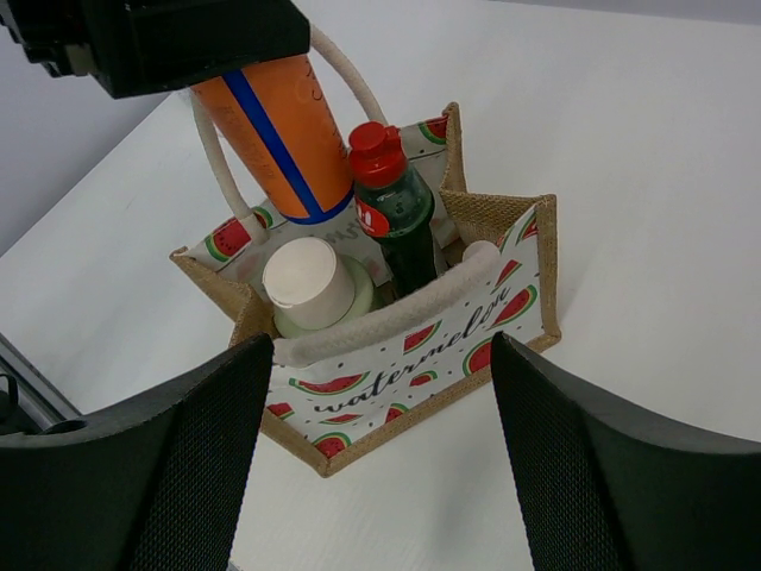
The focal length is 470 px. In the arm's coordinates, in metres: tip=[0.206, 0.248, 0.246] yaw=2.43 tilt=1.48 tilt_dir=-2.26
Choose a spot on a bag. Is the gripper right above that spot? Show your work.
Bag: pixel (358, 381)
Where the gripper would land: (472, 482)
Error right in the image ≈ -0.047 m
Error up in the image ≈ 0.036 m
Image right, in the arm's axes = (cos(yaw), sin(yaw)) = (cos(2.43), sin(2.43)) = (-0.757, 0.653)
Image up, in the arm's axes = (-sin(yaw), cos(yaw)) = (-0.653, -0.757)
Move = error right × image right + error up × image up = -0.047 × (-0.757, 0.653) + 0.036 × (-0.653, -0.757) = (0.012, -0.058) m
Goal = tip + move = (0.206, 0.248) + (0.012, -0.058) = (0.218, 0.190) m
Distance to move = √(0.012² + (-0.058)²) = 0.059 m
Lined up (within 0.02 m)? 0.059 ≥ 0.02, so no
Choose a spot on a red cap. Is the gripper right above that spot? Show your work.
Red cap: pixel (376, 157)
Where the gripper would land: (472, 482)
Error right in the image ≈ -0.013 m
Error up in the image ≈ 0.128 m
Image right, in the arm's axes = (cos(yaw), sin(yaw)) = (cos(2.43), sin(2.43)) = (-0.757, 0.653)
Image up, in the arm's axes = (-sin(yaw), cos(yaw)) = (-0.653, -0.757)
Move = error right × image right + error up × image up = -0.013 × (-0.757, 0.653) + 0.128 × (-0.653, -0.757) = (-0.074, -0.105) m
Goal = tip + move = (0.206, 0.248) + (-0.074, -0.105) = (0.132, 0.143) m
Distance to move = √((-0.074)² + (-0.105)²) = 0.128 m
Lined up (within 0.02 m)? 0.128 ≥ 0.02, so no
